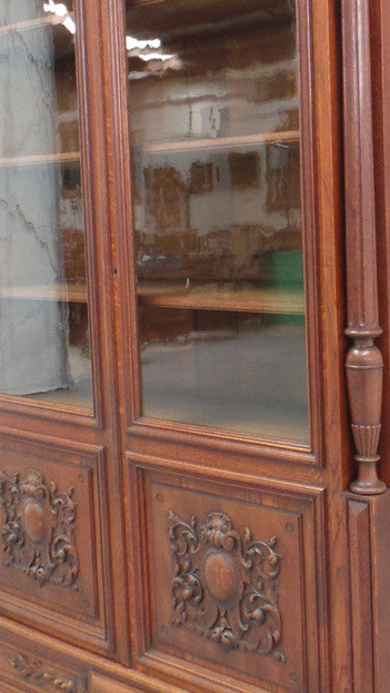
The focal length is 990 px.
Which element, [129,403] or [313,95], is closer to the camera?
[313,95]

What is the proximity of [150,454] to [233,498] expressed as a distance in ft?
0.74

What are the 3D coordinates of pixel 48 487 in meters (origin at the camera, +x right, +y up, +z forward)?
(-0.33, -0.32, 2.31)

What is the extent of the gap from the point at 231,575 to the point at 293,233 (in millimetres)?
663

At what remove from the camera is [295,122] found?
5.61 ft

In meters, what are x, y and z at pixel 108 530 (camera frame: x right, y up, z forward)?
(-0.18, -0.39, 2.16)

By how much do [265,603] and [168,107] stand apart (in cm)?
98

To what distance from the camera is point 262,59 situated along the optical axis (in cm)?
179

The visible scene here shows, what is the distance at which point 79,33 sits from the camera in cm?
203

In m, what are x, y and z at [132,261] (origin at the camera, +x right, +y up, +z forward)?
(-0.13, 0.17, 2.00)

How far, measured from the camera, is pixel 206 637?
1.99 metres

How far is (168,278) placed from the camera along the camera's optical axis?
6.65 ft

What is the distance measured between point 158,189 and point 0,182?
56 centimetres

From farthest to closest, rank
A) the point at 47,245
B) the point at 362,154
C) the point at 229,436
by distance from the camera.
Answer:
1. the point at 47,245
2. the point at 229,436
3. the point at 362,154

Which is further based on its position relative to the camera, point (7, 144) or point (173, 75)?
point (7, 144)

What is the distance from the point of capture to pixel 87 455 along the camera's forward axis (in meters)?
2.17

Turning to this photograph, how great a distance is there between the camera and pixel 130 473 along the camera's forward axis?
2.07m

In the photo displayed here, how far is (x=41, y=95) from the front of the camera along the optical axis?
7.42 ft

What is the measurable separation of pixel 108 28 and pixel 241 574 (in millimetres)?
1099

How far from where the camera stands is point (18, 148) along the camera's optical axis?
92.6 inches

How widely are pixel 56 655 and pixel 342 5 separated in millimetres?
1560

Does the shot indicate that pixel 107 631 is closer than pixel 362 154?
No

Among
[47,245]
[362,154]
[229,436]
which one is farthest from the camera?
[47,245]
